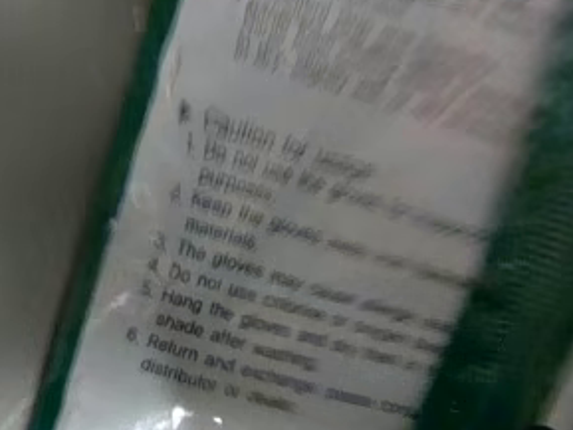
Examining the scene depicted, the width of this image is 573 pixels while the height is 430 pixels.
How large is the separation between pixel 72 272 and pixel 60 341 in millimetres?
11

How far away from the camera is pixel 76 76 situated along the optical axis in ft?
0.304

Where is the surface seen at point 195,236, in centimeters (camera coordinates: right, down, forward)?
(-1.4, 0.3, 9.4)

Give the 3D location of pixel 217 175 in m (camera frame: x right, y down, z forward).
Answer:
(-0.010, -0.006, 0.094)

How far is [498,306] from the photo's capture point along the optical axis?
10.2 cm

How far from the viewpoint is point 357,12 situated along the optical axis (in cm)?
9.5

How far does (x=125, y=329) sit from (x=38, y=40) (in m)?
0.045

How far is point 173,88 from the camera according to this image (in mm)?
92

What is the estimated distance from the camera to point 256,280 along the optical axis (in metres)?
0.096

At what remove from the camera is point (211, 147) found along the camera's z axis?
9.3 centimetres

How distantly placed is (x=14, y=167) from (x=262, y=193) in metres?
0.037

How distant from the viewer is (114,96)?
9.4 centimetres

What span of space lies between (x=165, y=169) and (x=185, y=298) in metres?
0.019

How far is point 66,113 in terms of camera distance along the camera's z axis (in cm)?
9.3

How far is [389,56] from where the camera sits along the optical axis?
3.81 inches

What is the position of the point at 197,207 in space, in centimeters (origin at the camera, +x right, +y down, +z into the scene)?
(-1.3, -0.1, 9.4)

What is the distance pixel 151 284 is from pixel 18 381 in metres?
0.027

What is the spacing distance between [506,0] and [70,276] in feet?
0.252
